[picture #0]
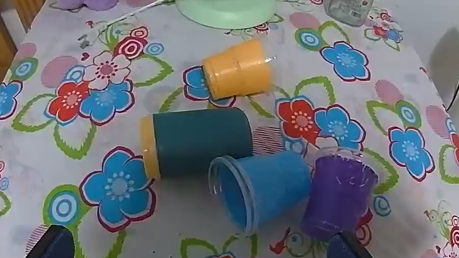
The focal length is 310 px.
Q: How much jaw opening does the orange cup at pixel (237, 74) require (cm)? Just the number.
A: 7.7
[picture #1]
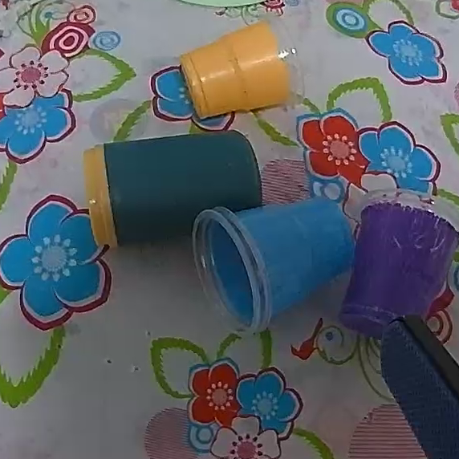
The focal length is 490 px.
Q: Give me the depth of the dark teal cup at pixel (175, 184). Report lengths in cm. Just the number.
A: 30.3
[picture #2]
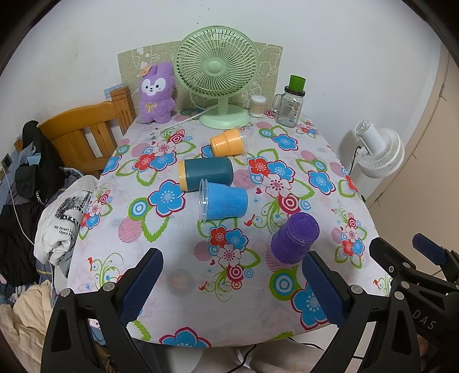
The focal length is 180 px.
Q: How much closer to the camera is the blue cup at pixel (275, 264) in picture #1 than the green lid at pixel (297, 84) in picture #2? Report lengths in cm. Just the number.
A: 18.8
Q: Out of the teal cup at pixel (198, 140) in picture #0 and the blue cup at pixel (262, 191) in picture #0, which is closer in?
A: blue cup
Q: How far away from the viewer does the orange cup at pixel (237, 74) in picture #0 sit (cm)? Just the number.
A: 35.4
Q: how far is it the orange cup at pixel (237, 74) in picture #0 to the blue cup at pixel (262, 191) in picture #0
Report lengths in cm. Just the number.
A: 15.1
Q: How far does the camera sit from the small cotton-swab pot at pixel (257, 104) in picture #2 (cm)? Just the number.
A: 56.2
